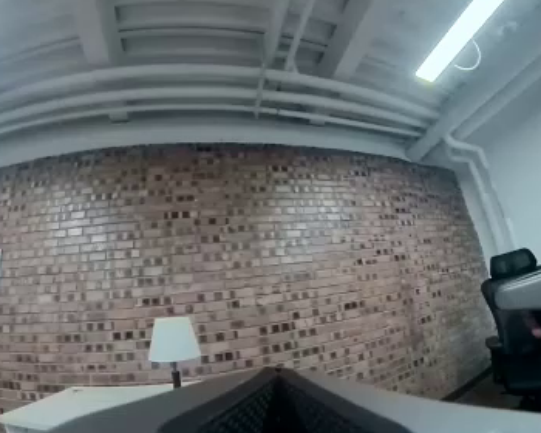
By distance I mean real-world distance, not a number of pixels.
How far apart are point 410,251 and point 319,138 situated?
4.227ft

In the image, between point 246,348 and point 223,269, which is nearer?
point 246,348

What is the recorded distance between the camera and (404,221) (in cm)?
194.1

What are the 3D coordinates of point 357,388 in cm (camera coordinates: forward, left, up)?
(7.5, -3.6, -6.9)

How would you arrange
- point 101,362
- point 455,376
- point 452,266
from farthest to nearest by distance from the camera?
point 452,266, point 455,376, point 101,362

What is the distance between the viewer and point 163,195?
152.1cm

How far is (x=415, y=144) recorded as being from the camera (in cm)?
231.1

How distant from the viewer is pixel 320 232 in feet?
5.50

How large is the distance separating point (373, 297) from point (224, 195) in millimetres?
1304

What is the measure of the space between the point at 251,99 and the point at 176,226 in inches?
44.46

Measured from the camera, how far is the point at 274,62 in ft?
5.55

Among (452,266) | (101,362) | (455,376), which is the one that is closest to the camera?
(101,362)

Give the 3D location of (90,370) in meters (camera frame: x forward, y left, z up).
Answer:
(0.956, 1.050, -0.840)

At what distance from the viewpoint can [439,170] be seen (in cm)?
246.7

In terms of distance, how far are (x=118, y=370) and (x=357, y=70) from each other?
2.96m

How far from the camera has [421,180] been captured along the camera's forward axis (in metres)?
2.27

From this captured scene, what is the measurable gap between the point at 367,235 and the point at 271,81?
140.1 cm

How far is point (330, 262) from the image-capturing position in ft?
5.22

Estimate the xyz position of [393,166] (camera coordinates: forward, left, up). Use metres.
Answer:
(2.224, -1.238, 0.538)

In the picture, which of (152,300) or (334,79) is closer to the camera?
(152,300)

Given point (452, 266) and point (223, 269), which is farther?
point (452, 266)

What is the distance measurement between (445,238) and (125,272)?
2.76 m

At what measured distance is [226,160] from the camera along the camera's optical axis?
5.770ft
